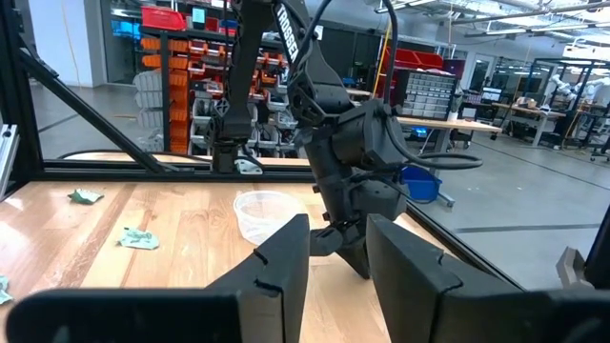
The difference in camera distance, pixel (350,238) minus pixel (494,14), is -4.44 metres.
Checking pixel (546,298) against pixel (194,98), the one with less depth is pixel (546,298).
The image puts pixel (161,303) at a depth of 0.03 metres.
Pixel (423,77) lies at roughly 2.52 metres from the camera.
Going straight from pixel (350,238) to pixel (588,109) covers 6.47 metres.
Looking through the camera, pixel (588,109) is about 4.92 metres away.
